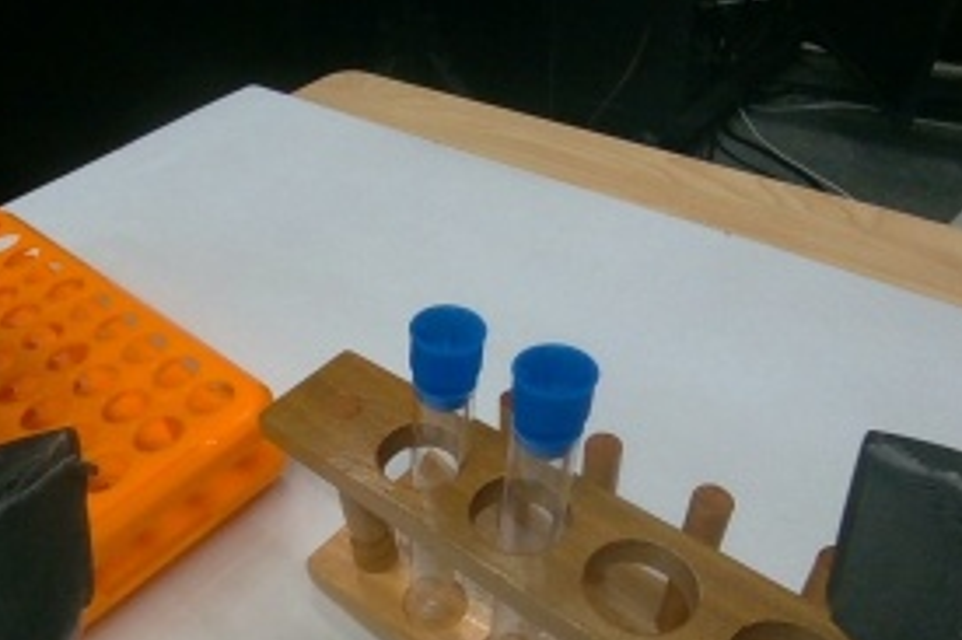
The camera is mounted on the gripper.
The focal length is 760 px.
The depth at the blue cap at pixel <446, 326> is 0.161 m.
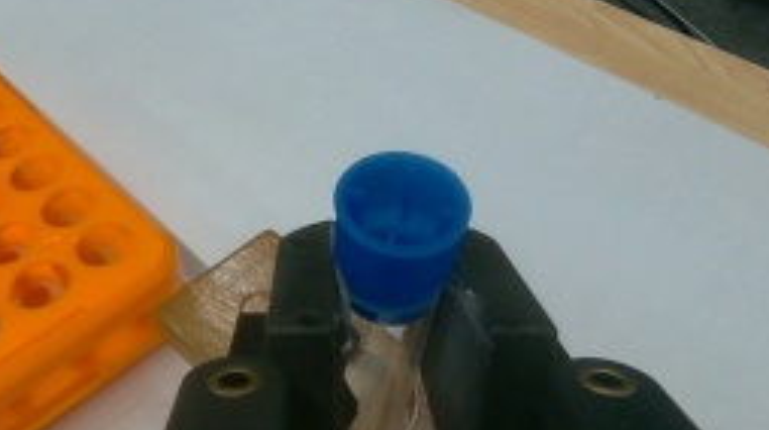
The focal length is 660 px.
The depth at the blue cap at pixel <401, 192> is 0.068 m.
